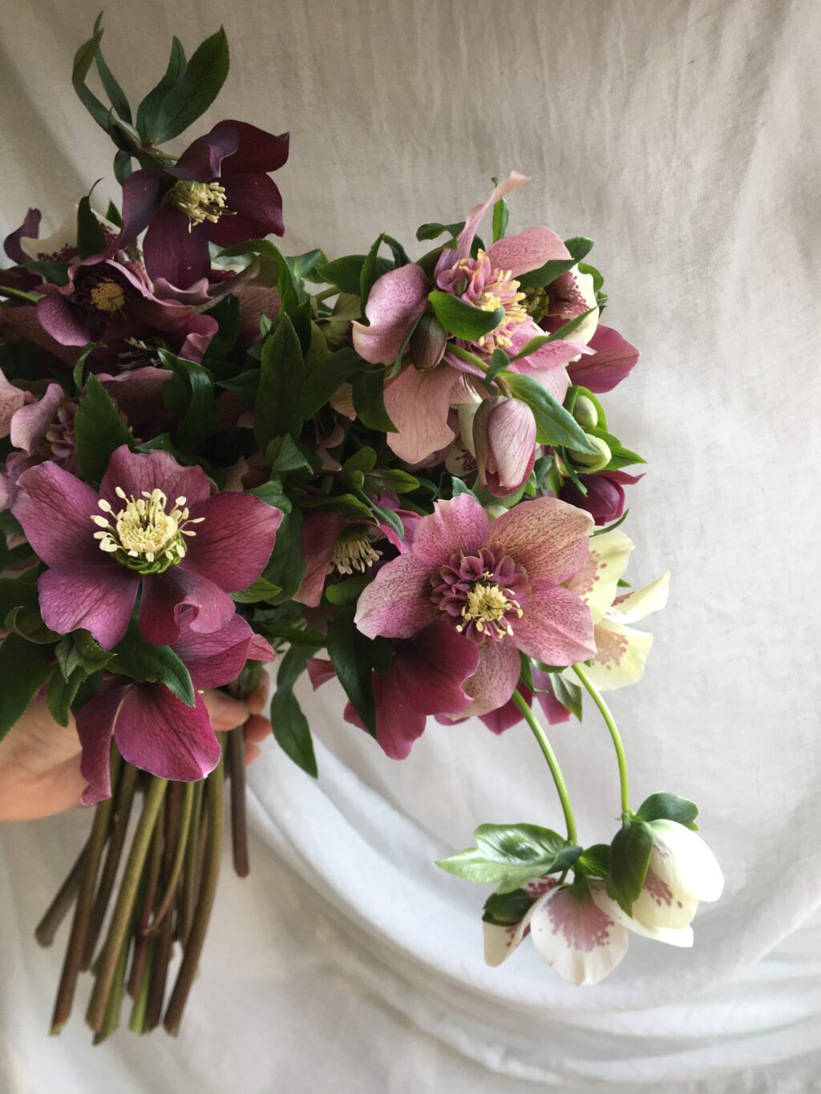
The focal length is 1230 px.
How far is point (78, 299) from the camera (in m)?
0.356
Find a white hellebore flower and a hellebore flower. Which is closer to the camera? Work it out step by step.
White hellebore flower: pixel (616, 613), depth ≈ 39.9 cm
Hellebore flower: pixel (477, 290), depth ≈ 32.6 cm
Compare the depths: 32.6 < 39.9
Closer to the camera: hellebore flower
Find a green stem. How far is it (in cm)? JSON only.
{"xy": [612, 733], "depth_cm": 38.9}
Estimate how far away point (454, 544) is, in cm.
34.9
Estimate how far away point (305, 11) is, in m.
0.488
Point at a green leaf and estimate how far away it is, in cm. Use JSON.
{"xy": [279, 386], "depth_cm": 34.3}
